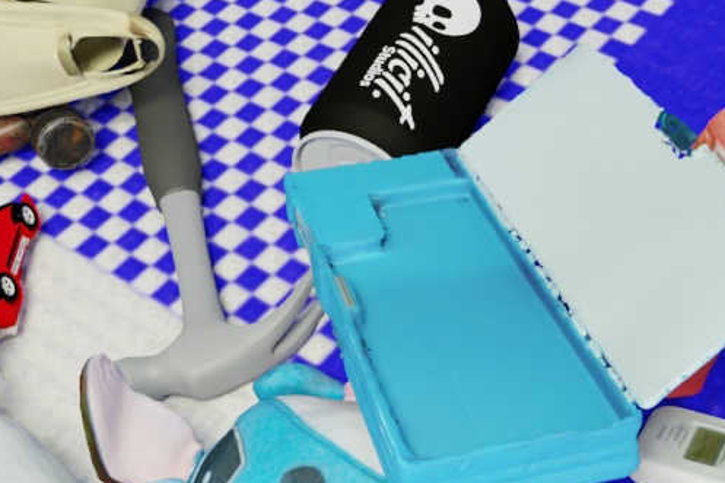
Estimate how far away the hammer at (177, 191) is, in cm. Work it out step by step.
Edge pixels: (167, 15), (149, 396)
Real size across the line of sight ≈ 21.3 cm
Size in the image = √((167 − 149)² + (396 − 15)²) = 381 px
Focal length ≈ 1340 px
Distance from the camera = focal length × real size / size in the image = 1340 × 21.3 / 381 = 74.9 cm
